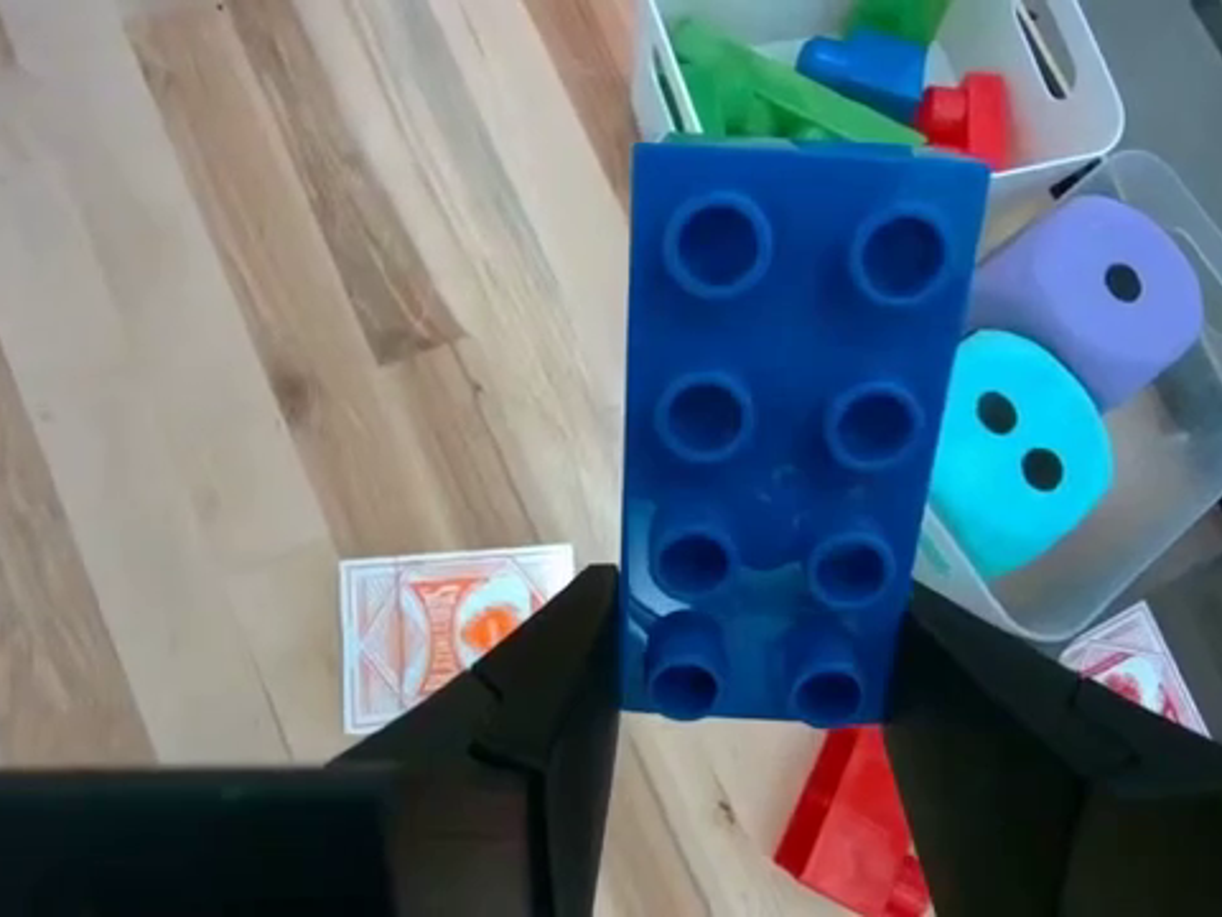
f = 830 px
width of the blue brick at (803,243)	32 millimeters
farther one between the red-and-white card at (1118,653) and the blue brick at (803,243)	The red-and-white card
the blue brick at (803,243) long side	59 millimeters
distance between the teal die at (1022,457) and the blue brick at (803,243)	265 millimeters
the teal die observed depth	312 millimeters
